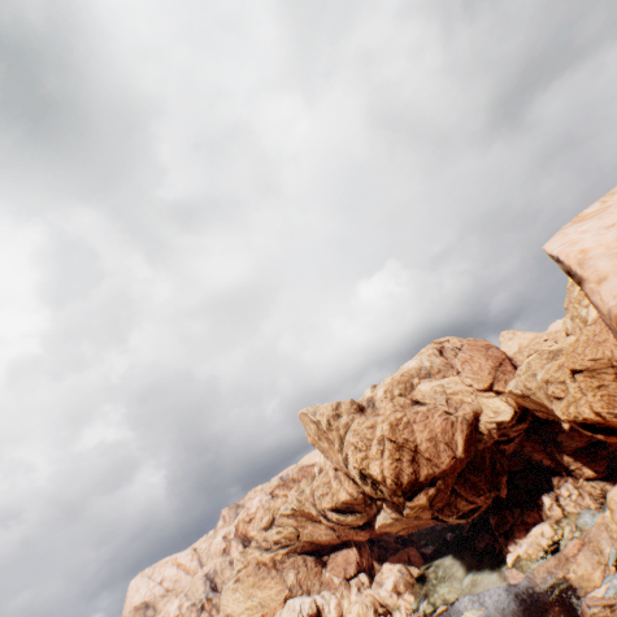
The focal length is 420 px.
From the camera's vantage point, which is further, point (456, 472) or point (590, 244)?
point (456, 472)

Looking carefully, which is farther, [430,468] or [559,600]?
[430,468]

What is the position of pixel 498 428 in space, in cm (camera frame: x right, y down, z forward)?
(3643, 2220, 8125)

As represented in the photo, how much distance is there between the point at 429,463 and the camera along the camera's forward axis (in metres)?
75.1

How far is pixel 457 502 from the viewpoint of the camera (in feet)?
269

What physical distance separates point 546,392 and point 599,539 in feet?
83.6

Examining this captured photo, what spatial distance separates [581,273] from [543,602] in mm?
74530

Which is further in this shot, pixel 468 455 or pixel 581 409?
pixel 468 455

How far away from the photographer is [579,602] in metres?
58.1

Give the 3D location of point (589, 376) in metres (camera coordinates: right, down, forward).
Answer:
(38.42, 8.83, 57.50)

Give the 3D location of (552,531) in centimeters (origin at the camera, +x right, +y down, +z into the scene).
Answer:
(4555, 4077, 8070)

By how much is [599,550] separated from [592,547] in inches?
90.8

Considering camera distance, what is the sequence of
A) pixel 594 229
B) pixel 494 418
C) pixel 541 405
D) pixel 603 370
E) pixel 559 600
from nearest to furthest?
pixel 594 229 < pixel 603 370 < pixel 559 600 < pixel 541 405 < pixel 494 418

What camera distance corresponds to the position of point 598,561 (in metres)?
64.8

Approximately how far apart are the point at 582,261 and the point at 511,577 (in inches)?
3443

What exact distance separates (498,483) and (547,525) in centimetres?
1081

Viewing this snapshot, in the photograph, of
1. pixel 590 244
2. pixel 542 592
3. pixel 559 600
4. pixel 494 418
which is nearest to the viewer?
pixel 590 244

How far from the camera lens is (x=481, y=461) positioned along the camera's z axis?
271 feet

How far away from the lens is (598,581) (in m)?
59.9

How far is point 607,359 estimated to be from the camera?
55.9 m

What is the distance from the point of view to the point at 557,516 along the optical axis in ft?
273

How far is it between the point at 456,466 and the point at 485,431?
9380 millimetres

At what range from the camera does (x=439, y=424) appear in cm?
7708
